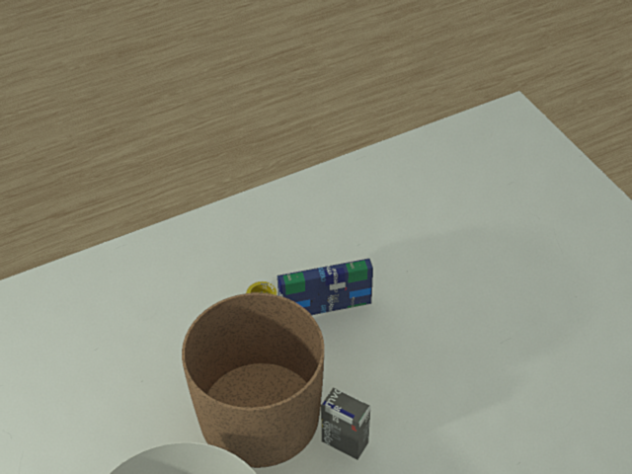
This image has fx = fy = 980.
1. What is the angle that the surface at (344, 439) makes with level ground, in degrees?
90°
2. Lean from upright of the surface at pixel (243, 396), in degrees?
90°
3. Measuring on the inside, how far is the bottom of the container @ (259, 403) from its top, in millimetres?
107 mm
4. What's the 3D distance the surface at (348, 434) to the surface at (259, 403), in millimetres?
109 mm
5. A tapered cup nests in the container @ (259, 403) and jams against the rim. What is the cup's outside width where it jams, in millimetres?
124 mm
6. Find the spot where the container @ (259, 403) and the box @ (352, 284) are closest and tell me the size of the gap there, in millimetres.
52 mm
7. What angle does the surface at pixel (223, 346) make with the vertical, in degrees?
3°
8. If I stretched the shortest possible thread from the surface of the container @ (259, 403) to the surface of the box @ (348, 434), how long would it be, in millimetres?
6 mm
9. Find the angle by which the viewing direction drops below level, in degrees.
48°
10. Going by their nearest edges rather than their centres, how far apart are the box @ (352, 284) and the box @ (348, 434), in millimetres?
135 mm
